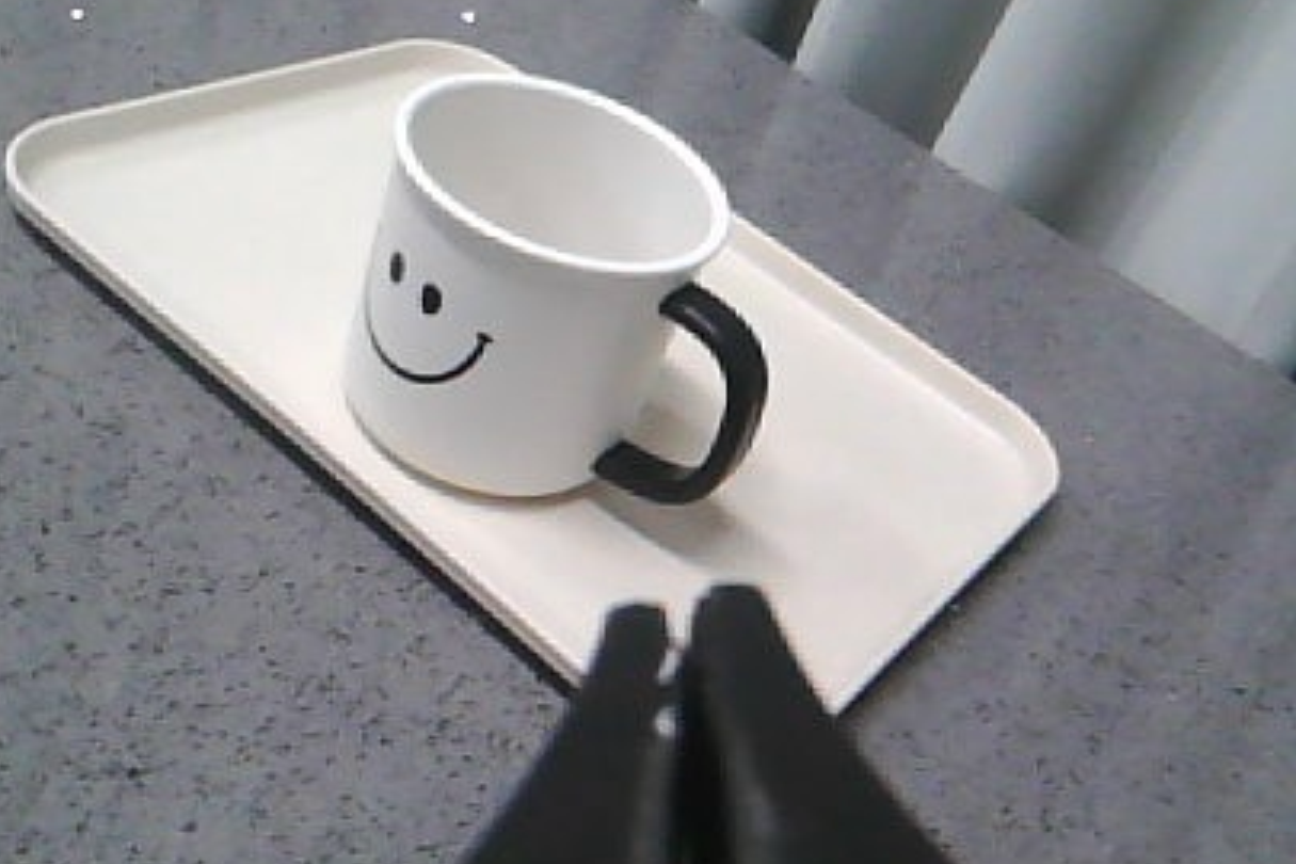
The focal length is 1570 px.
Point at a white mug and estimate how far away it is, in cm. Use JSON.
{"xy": [481, 254], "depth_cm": 38.5}
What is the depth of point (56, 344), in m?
0.435
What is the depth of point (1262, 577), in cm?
53.0
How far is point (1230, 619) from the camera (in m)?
0.506
